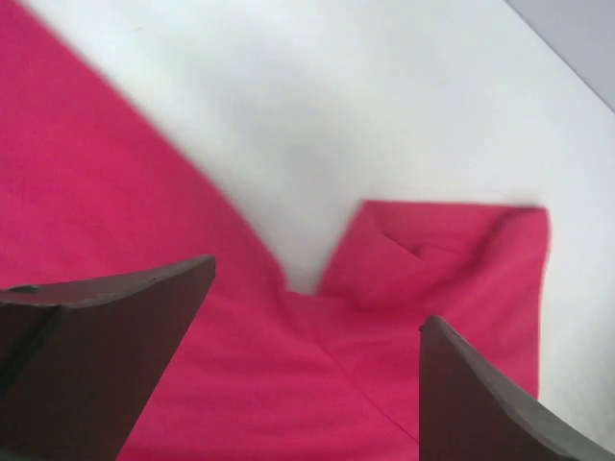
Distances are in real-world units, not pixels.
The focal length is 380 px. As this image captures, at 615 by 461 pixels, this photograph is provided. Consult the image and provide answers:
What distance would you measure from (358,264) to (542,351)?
16.4 centimetres

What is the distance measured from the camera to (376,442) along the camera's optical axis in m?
0.266

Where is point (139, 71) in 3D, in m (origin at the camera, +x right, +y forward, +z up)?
(-0.111, 0.231, 0.105)

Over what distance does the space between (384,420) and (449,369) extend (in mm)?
186

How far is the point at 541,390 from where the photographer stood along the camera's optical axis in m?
0.292

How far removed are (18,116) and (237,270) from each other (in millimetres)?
159

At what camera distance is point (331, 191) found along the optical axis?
0.259m

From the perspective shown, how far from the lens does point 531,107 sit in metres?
0.288

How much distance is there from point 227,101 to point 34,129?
116 millimetres

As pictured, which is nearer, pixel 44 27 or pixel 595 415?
pixel 44 27

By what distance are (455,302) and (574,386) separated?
0.124 metres

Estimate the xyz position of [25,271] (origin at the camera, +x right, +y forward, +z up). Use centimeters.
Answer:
(-18.0, 22.7, -1.9)

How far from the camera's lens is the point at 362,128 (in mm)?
261

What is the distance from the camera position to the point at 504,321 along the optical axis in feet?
0.920

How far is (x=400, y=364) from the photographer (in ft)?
0.882

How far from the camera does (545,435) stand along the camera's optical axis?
6.8 cm

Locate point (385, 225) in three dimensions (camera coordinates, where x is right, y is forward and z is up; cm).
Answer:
(4.8, 26.2, 1.0)

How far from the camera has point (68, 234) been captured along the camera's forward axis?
0.230m

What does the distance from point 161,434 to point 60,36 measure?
25.7 cm
